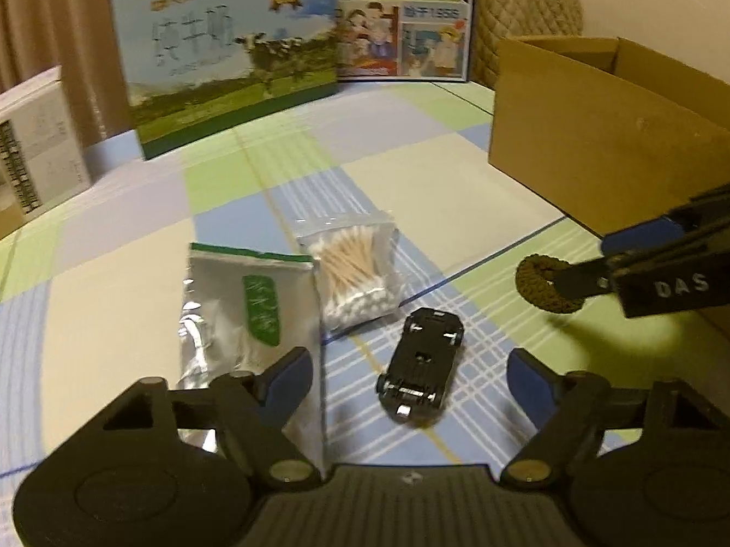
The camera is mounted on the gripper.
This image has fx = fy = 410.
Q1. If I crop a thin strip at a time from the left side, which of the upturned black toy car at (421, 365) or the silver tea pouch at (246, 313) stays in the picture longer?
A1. the upturned black toy car

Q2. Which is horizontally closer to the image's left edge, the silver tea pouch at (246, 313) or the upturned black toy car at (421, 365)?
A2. the silver tea pouch

